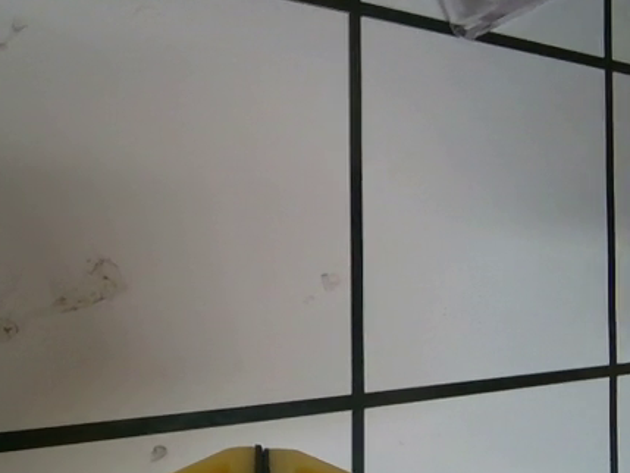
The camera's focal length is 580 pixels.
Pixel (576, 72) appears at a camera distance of 0.195 m.
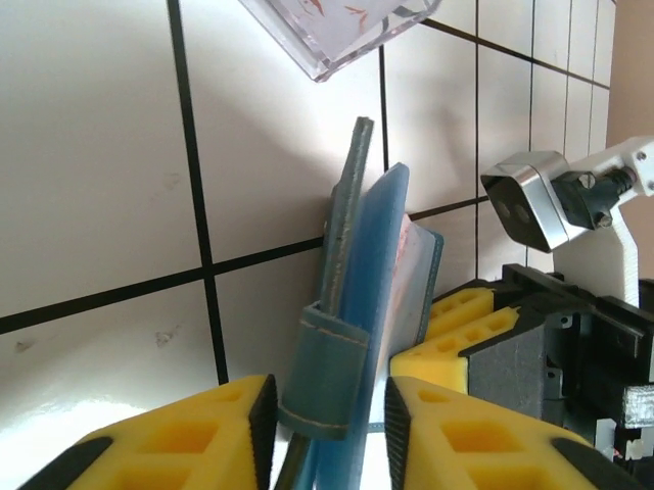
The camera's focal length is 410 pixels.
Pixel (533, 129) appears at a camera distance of 0.336 m.
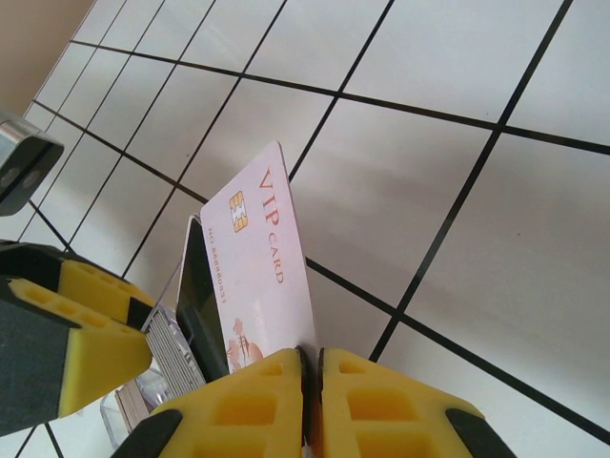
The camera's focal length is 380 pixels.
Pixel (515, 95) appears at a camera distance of 0.178 m.
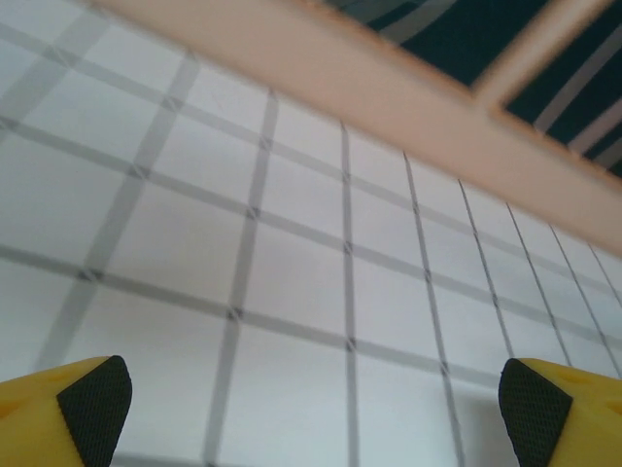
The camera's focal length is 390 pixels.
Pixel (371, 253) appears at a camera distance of 0.392 m.
